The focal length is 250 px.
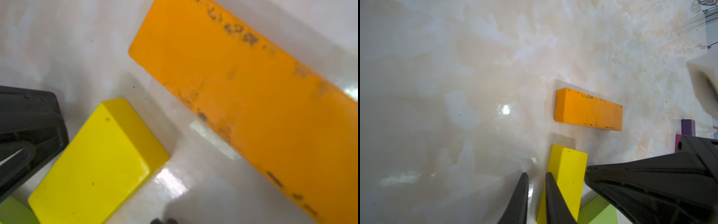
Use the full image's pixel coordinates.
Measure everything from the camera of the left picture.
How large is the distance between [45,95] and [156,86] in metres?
0.052

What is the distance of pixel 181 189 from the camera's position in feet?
0.317

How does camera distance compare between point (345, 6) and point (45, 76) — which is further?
point (45, 76)

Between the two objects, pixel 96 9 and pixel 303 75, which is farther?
pixel 96 9

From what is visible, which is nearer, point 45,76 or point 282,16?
point 282,16

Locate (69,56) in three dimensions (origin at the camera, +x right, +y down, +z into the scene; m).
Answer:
(-0.050, -0.024, 0.111)

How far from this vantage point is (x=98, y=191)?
0.305 ft

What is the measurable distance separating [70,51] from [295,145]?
0.097m

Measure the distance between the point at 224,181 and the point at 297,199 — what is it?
27 mm

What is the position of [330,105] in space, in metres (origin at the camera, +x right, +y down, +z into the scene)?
(0.037, -0.002, 0.063)

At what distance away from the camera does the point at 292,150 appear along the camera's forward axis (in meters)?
0.067

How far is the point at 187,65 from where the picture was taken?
7.5cm

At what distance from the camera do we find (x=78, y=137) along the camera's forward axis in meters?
0.094

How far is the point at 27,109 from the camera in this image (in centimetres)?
9.7

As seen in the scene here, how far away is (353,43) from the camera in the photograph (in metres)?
0.072

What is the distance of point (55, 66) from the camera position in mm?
115

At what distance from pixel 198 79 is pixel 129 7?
1.78 inches
